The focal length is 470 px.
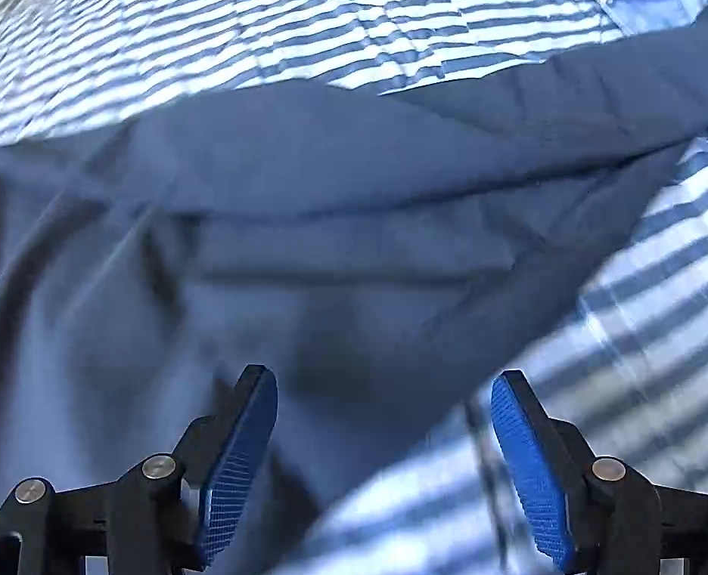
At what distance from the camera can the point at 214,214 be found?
0.170m

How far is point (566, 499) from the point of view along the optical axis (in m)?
0.068

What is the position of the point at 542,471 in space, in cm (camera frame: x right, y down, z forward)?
(3.4, 3.5, 7.7)

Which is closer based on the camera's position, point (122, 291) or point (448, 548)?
point (448, 548)

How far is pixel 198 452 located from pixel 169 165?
0.131 metres

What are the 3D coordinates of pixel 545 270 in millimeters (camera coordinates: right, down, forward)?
(68, -5, 157)

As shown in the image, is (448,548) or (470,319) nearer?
(448,548)

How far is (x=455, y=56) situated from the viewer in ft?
0.724

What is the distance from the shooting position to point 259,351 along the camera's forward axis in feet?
0.477

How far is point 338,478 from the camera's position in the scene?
129mm

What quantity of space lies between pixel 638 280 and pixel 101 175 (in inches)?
8.85

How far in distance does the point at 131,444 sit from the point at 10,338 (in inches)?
2.93

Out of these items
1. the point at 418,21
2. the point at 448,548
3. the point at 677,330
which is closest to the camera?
the point at 448,548

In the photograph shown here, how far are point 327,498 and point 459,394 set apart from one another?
2.03 inches

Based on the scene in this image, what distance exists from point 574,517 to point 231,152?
0.165 m

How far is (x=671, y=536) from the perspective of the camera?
5.8cm

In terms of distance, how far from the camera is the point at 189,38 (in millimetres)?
245

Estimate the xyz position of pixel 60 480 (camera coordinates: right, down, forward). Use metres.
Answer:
(-0.100, 0.067, 0.127)

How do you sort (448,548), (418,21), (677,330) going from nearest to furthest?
(448,548), (677,330), (418,21)

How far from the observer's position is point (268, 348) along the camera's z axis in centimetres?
14.6

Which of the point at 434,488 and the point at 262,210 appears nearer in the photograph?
the point at 434,488

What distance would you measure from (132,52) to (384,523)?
0.287 metres

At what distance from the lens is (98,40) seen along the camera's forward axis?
0.842ft
